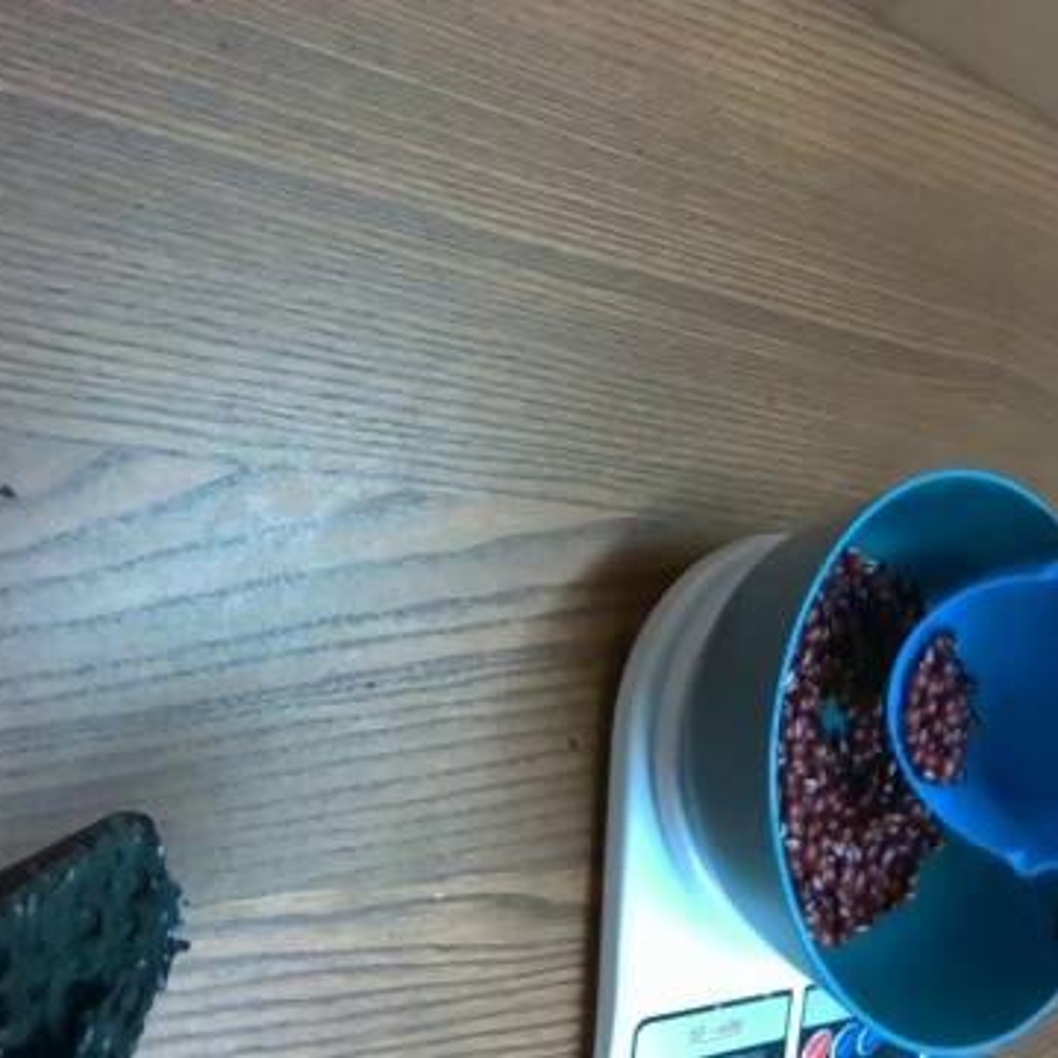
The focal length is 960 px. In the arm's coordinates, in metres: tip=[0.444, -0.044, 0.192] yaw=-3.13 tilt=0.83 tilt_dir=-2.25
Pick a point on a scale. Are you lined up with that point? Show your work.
Scale: at (706, 997)
Spot straight below the gripper: (217, 741)
Gap right in the picture ≈ 0.153 m
Gap up in the picture ≈ -0.088 m
Picture right, in the arm's axes = (cos(yaw), sin(yaw)) = (cos(-3.13), sin(-3.13)) = (-1.000, -0.012)
Picture up, in the arm's axes = (-sin(yaw), cos(yaw)) = (0.012, -1.000)
Move = gap right × picture right + gap up × picture up = 0.153 × (-1.000, -0.012) + (-0.088) × (0.012, -1.000) = (-0.154, 0.086) m
Goal = tip + move = (0.444, -0.044) + (-0.154, 0.086) = (0.290, 0.042) m
Length of the move = √((-0.154)² + 0.086²) = 0.176 m
Lined up (within 0.02 m)? 0.176 ≥ 0.02, so no
